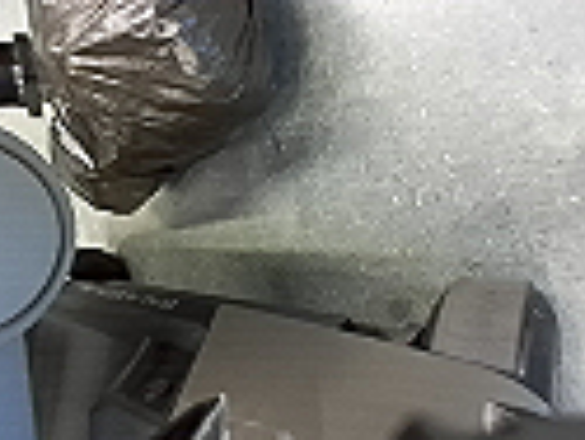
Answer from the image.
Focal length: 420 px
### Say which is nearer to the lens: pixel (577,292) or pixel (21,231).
pixel (21,231)

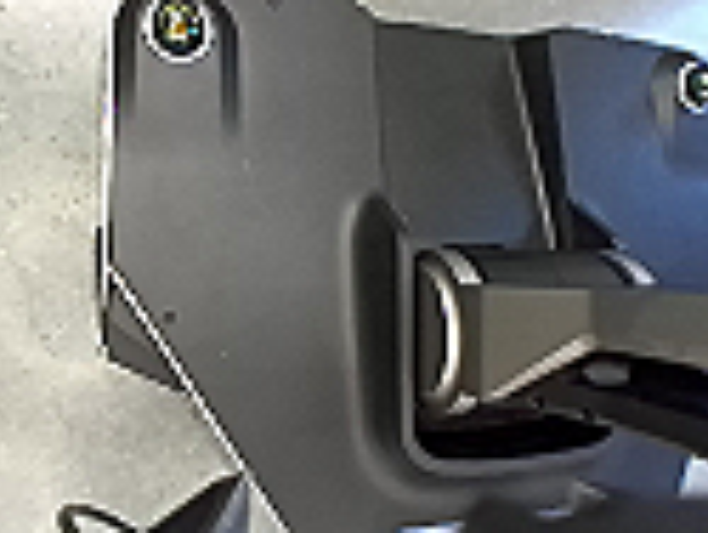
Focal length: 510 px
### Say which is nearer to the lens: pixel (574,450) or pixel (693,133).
pixel (574,450)

